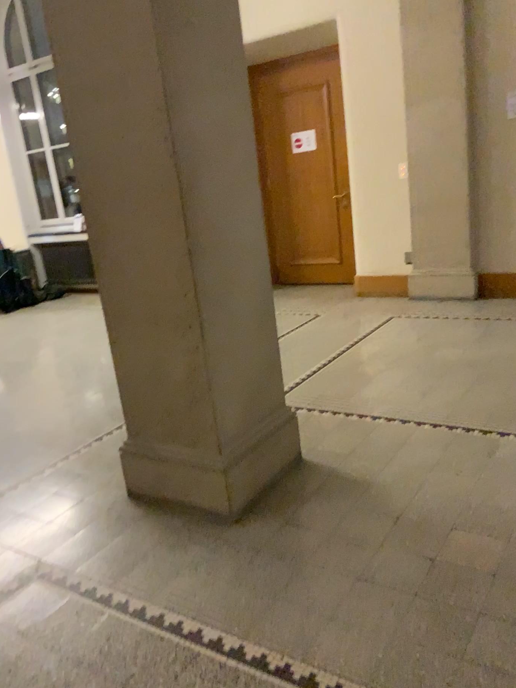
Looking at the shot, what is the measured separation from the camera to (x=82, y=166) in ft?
7.94

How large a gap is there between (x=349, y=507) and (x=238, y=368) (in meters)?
0.73

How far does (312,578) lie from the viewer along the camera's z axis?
208 cm

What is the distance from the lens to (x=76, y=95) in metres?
2.34

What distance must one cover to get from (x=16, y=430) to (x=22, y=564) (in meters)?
1.52

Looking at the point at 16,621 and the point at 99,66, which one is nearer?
the point at 16,621

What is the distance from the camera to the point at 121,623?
1.98 meters

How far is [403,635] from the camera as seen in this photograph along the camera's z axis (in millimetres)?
1786

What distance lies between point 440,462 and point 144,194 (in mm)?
1734

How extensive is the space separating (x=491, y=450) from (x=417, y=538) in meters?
0.78

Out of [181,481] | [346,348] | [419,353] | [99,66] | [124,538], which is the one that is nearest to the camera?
[99,66]

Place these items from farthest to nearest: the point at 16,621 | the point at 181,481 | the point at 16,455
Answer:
the point at 16,455 > the point at 181,481 > the point at 16,621

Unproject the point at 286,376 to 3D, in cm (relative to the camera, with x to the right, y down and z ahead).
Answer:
(19, 22, 411)

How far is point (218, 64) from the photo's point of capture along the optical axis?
2.28 m

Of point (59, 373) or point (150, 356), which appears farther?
point (59, 373)

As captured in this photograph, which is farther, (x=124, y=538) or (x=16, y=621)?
(x=124, y=538)

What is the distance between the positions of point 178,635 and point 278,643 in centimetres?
32

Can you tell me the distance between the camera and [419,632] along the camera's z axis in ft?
5.87

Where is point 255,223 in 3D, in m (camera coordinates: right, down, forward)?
(-0.01, -0.52, 2.58)

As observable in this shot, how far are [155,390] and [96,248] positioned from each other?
0.66 m

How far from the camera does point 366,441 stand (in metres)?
3.03

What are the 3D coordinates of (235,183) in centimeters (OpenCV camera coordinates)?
(-9, -65, 243)

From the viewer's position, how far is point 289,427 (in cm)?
283
